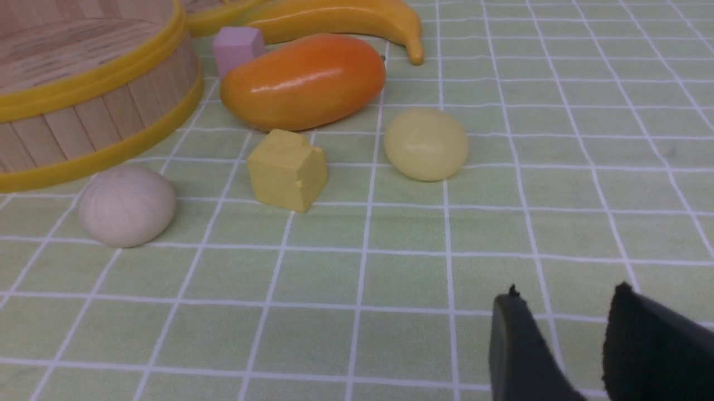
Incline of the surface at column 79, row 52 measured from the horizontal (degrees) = 2
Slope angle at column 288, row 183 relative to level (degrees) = 89
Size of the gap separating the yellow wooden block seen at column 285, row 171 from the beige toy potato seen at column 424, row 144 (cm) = 3.9
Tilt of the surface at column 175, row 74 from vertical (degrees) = 2
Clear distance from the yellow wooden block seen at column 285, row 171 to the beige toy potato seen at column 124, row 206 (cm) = 4.4
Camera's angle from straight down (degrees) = 48
